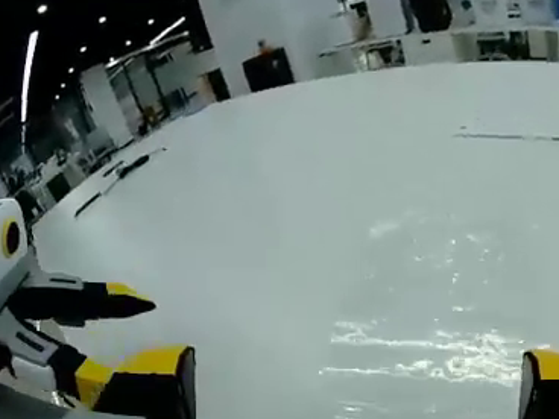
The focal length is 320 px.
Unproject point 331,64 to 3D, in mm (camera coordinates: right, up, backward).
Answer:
(394, 1208, -2455)

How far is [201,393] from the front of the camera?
241mm

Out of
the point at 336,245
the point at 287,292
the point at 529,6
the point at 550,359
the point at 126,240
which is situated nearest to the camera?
the point at 550,359

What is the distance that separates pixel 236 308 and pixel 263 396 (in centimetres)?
10.9

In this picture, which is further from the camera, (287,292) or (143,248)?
(143,248)

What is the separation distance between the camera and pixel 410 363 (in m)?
0.197

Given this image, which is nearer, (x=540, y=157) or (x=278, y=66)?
(x=540, y=157)

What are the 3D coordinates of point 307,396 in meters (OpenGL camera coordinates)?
(0.013, -0.138, -0.208)

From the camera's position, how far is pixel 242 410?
8.50 inches

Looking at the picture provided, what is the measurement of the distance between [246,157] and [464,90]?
526 millimetres

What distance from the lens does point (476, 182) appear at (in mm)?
332

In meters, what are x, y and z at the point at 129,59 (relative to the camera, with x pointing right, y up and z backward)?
(-3.011, 2.701, -5.178)

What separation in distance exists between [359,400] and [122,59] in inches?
256.08

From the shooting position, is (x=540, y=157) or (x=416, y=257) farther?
(x=540, y=157)

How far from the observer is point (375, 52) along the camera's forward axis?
11.275 feet

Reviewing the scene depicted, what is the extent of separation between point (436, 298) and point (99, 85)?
6.513 metres

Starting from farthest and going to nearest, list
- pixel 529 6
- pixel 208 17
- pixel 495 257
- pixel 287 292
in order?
pixel 208 17 → pixel 529 6 → pixel 287 292 → pixel 495 257

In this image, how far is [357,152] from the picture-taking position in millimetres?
515

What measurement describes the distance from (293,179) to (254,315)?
26.3 cm

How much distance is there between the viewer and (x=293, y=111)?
907mm

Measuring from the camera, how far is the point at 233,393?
232mm

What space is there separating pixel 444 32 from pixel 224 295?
2.167 metres

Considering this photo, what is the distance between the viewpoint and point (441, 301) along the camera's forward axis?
22.9cm
